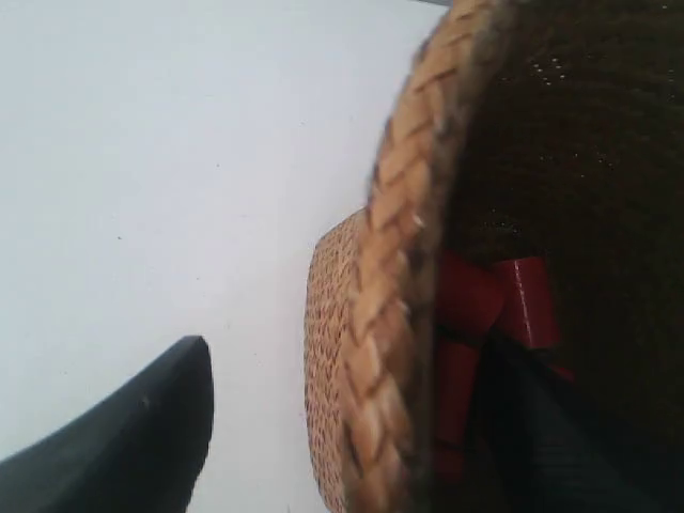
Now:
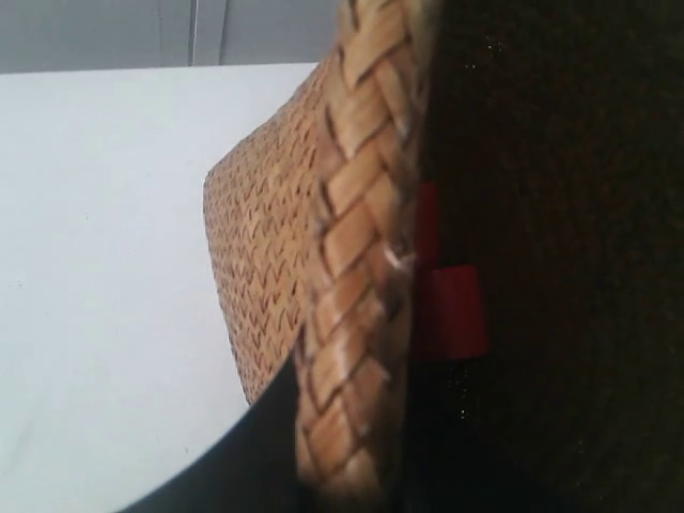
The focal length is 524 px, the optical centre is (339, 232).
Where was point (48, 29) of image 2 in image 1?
out of view
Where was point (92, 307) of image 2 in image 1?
[196, 281]
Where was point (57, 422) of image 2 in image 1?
hidden
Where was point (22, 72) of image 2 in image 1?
out of view
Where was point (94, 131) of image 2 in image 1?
[235, 42]
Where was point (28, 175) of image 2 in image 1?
[145, 82]
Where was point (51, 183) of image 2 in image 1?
[172, 99]
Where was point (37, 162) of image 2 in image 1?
[159, 67]
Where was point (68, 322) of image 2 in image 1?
[164, 295]
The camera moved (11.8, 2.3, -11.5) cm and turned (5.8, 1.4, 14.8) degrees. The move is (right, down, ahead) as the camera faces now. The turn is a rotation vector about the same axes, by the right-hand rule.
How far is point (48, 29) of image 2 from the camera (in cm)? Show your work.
Match in image 1: out of view, so can't triangulate
Estimated depth ≈ 45.9 cm
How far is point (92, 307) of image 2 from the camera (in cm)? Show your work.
Match in image 1: (196, 281)
Lens distortion: small
Without the rotation = (196, 281) rotated by (-5.8, -1.4, -14.8) degrees = (204, 373)
Disparity in x = 204 − 92 = 112 px
Pixels from centre = 204 − 339 = -135 px
Depth = (focal length × move right − pixels from centre × move ahead) / disparity = (524 × 11.8 − (-135) × (-11.5)) / 112 = (6183.2 − 1552.5) / 112 = 4630.7 / 112 = 41.3 cm
